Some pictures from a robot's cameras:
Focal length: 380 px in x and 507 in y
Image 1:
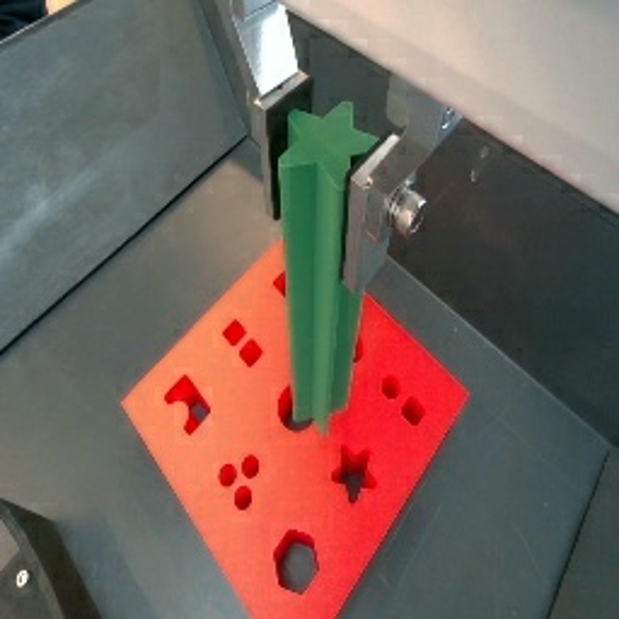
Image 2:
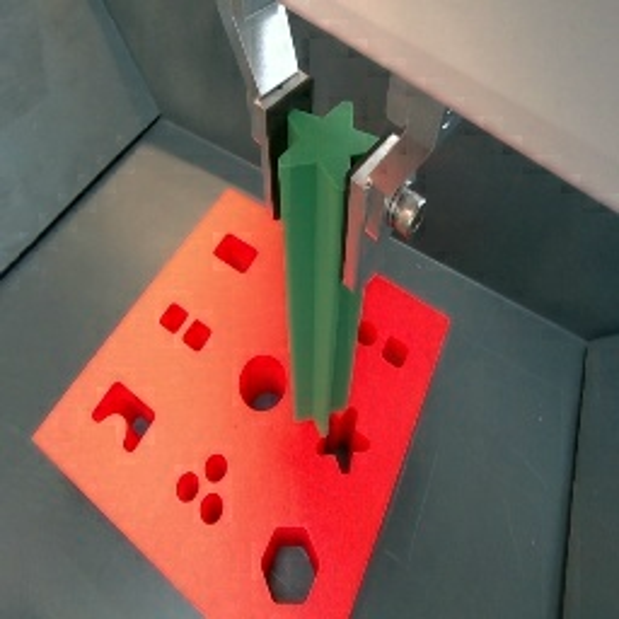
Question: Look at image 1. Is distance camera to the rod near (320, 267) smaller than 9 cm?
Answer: no

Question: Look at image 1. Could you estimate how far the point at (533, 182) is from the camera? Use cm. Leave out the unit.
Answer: 29.7

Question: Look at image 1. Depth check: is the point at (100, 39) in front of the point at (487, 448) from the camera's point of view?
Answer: no

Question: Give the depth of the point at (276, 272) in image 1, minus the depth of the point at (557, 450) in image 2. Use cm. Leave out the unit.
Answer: 9.0

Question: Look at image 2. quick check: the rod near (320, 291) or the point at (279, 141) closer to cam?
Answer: point at (279, 141)

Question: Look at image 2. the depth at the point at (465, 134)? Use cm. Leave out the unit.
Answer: 31.0

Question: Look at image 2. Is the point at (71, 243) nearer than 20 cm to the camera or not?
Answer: no

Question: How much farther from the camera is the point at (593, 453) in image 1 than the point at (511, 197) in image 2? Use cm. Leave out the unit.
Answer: 5.1

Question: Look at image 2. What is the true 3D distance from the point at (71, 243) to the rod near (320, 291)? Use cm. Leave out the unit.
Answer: 36.8

